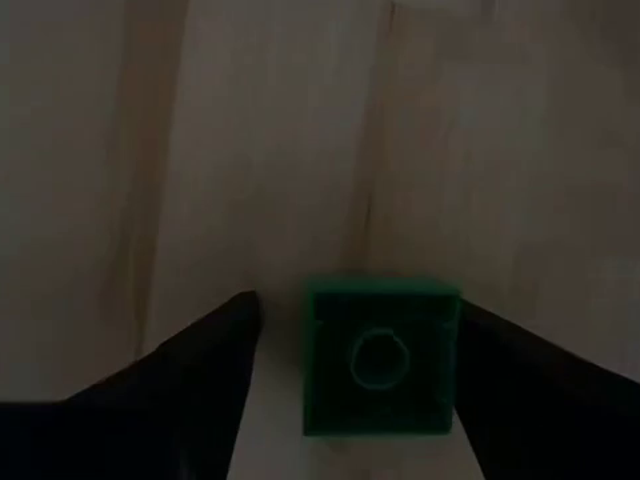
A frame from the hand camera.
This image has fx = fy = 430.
Query: please estimate depth for the small green block seen at [382, 356]
(Unit: cm) Just the number.
Result: 8.6
Query: how much deeper in the frame is the point at [611, 114] than the point at [323, 296]
(Unit: cm) Just the number.
Result: 2.8
Query: Depth estimate for the point at [22, 263], please. (Unit: cm) Just the number.
Result: 10.1
Query: Depth reading at the point at [555, 308], in cm? Just the number.
Result: 11.6
